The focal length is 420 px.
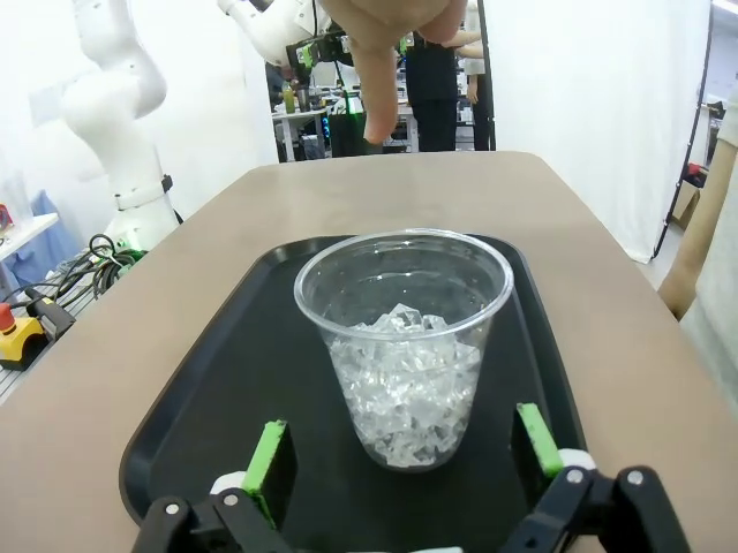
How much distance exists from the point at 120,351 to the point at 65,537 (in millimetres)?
188

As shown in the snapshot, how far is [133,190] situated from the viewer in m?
0.635

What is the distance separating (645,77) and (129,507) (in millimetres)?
2310

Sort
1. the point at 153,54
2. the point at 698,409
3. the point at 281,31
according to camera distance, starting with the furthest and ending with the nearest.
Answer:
1. the point at 153,54
2. the point at 281,31
3. the point at 698,409

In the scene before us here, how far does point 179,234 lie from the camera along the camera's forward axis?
1.782 ft

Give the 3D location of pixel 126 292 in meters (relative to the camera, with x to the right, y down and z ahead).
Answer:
(-0.276, 0.002, 0.418)

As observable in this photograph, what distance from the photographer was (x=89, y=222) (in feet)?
5.935

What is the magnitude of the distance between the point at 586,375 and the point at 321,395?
0.182m

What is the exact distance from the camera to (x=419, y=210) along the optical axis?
0.520 meters

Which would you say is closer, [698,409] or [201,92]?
[698,409]

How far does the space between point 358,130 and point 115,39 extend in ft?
6.792

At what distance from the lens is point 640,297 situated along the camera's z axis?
0.320m

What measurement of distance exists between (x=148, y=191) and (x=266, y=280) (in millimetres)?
417

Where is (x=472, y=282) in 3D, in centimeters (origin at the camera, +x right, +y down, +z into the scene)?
(4.9, -0.4, 19.1)

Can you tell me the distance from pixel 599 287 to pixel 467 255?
0.718 feet

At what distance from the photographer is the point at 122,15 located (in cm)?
50.1

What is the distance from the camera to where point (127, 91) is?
552mm

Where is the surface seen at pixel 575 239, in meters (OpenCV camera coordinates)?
(0.233, -0.058, 0.423)

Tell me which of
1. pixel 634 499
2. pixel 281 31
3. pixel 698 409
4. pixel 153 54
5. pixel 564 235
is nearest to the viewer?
pixel 634 499

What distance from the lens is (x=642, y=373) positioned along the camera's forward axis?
24.4cm

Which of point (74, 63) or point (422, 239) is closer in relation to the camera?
point (422, 239)

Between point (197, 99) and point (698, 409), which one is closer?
point (698, 409)

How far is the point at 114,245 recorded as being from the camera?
2.170 ft
